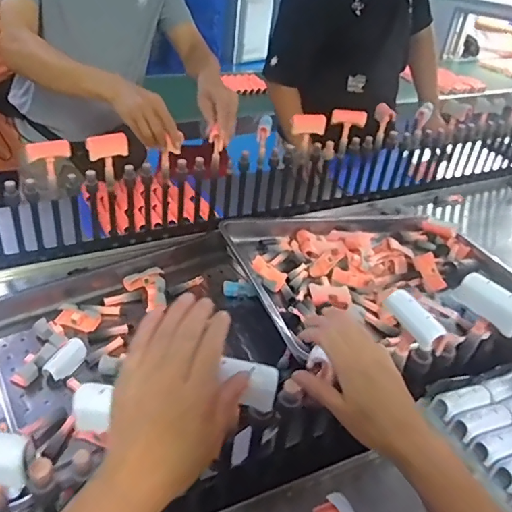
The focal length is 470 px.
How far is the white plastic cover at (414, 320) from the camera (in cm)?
53.0
